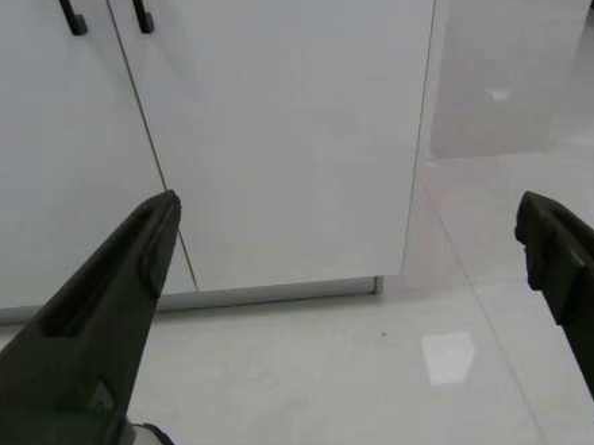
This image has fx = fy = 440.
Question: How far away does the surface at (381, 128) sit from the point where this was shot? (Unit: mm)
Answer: 624 mm

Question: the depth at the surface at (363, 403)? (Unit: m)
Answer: 0.730 m

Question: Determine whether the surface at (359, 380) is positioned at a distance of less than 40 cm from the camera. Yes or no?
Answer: no

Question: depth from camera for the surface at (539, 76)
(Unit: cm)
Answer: 119.7 cm

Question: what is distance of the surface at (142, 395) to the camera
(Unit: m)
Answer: 0.791 m

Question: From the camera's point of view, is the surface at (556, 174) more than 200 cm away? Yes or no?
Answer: no

